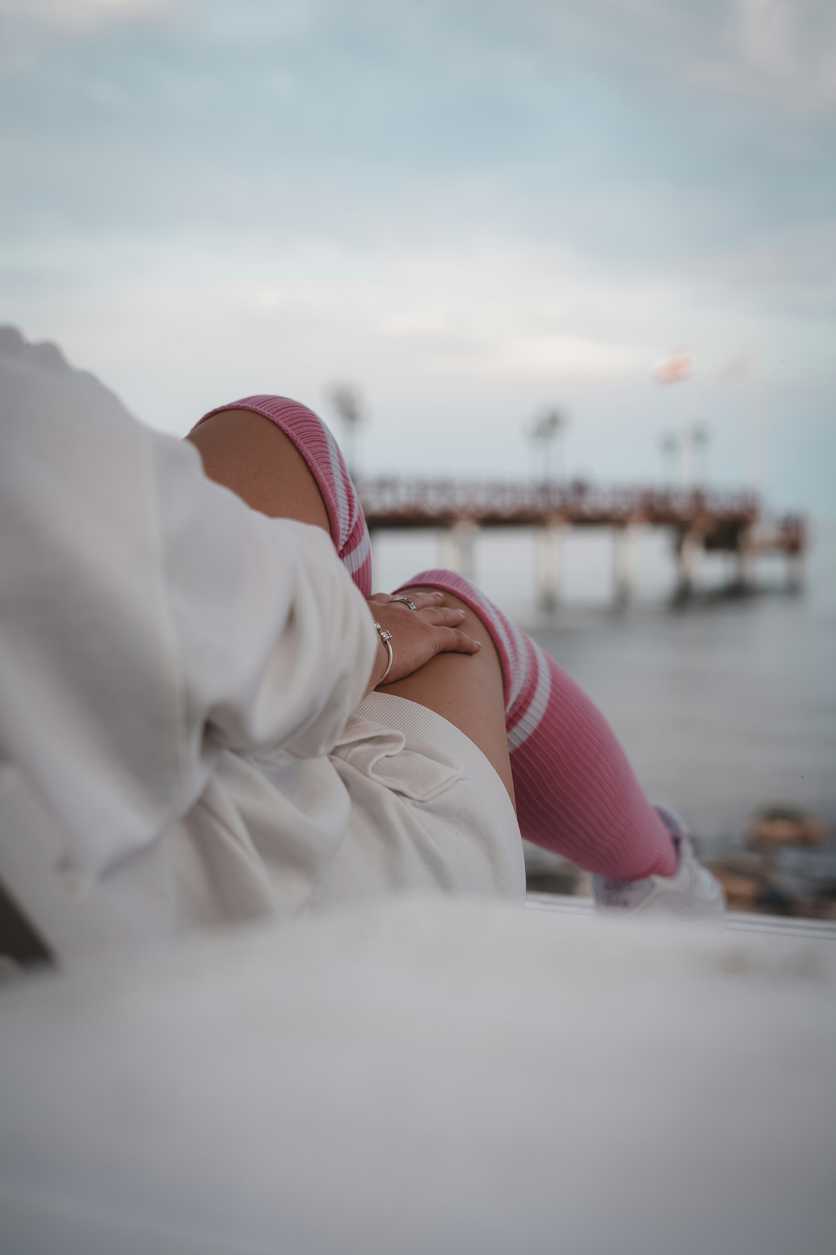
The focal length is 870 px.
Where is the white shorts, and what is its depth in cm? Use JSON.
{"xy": [419, 808], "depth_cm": 72.1}
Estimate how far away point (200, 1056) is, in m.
0.354
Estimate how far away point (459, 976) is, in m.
0.376
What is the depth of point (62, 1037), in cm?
35.6
